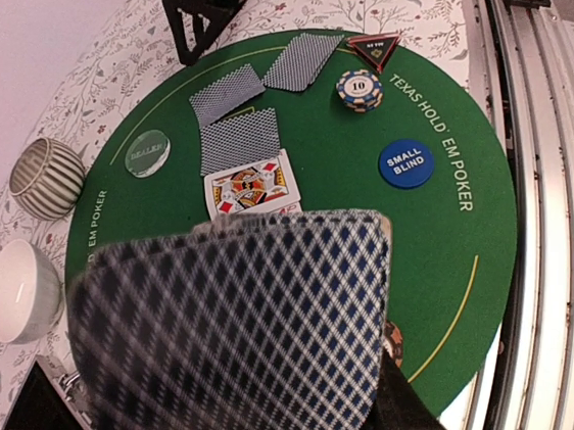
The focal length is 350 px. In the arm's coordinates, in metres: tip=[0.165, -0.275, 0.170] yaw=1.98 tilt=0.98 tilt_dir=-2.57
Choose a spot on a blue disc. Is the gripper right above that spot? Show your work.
Blue disc: pixel (405, 163)
Where the gripper would land: (303, 357)
Error right in the picture: about 0.053 m
Error up in the picture: about 0.155 m
Picture right, in the arm's axes = (cos(yaw), sin(yaw)) = (cos(1.98), sin(1.98)) = (-0.398, 0.917)
Picture up, in the arm's axes = (-sin(yaw), cos(yaw)) = (-0.917, -0.398)
Move = error right * picture right + error up * picture up = 0.053 * (-0.398, 0.917) + 0.155 * (-0.917, -0.398) = (-0.163, -0.013) m
Goal = tip + move = (0.165, -0.275) + (-0.163, -0.013) = (0.002, -0.288) m
Distance to move = sqrt((-0.163)^2 + (-0.013)^2) = 0.164 m
Lined up (within 0.02 m)? 0.164 >= 0.02, so no
